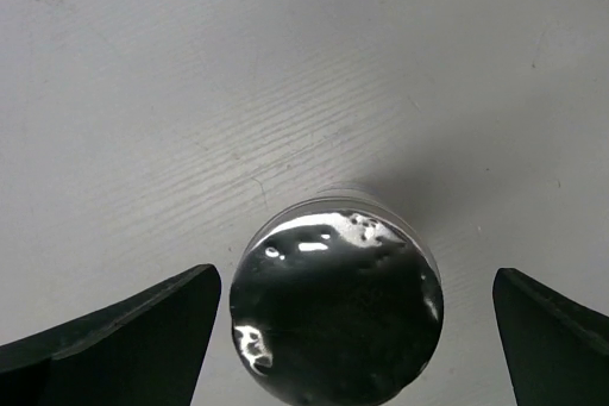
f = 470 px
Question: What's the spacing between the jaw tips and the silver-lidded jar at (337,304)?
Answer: approximately 3.3 centimetres

